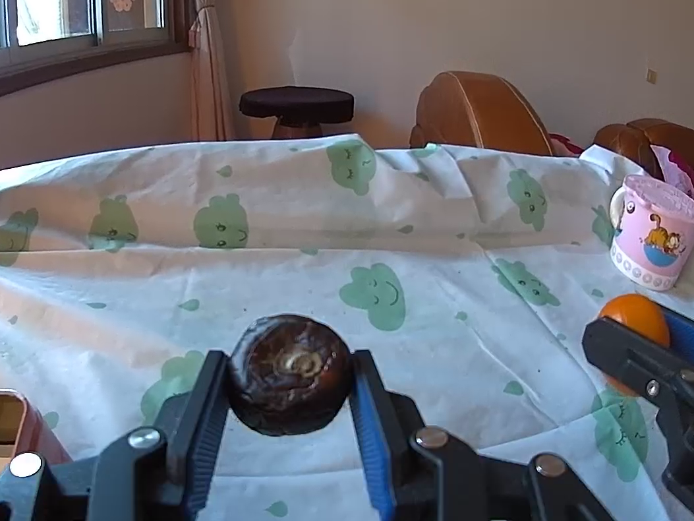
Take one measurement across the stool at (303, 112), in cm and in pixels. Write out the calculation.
True span ≈ 57.0 cm
Edge pixels: (241, 112), (353, 112)
Span in pixels = 353 − 241 = 112 px
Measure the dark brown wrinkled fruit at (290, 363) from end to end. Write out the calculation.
True span ≈ 3.4 cm
Edge pixels: (290, 314), (290, 434)
Span in pixels = 434 − 314 = 120 px
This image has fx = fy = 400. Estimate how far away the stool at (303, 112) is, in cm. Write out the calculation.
Depth = focal length × true span ÷ span in pixels = 400 × 57.0 ÷ 112 = 203.6 cm
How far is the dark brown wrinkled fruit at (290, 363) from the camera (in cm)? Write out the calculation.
Depth = focal length × true span ÷ span in pixels = 400 × 3.4 ÷ 120 = 11.3 cm
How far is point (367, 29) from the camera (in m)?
2.056
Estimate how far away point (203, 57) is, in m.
2.015
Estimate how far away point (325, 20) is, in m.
2.083
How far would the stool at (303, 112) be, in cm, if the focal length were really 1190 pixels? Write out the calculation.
Depth = focal length × true span ÷ span in pixels = 1190 × 57.0 ÷ 112 = 605.6 cm
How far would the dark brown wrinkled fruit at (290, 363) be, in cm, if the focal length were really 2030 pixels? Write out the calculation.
Depth = focal length × true span ÷ span in pixels = 2030 × 3.4 ÷ 120 = 57.5 cm
